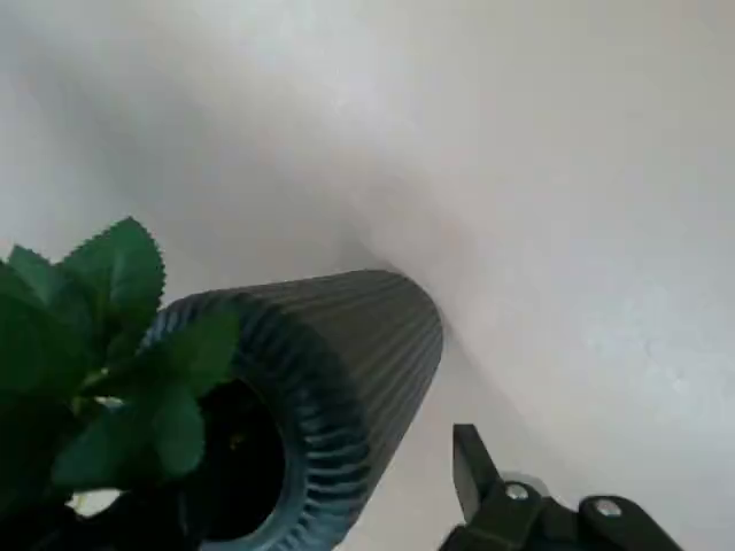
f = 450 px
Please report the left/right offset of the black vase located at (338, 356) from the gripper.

Left by 0.2 cm

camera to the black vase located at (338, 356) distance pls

Around 15.4 cm

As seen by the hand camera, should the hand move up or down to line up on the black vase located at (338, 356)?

Up

